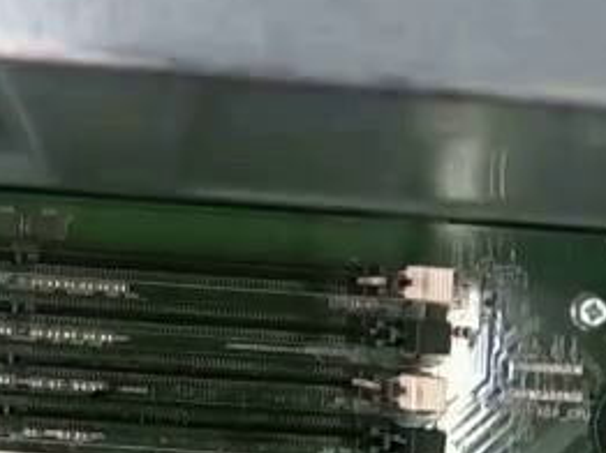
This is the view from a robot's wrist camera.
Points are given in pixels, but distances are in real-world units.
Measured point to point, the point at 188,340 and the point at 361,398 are 3.7 cm apart.
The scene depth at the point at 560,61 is 4.5 cm.
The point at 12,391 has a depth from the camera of 17.8 cm.
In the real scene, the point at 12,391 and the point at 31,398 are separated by 0.4 cm, point to point.
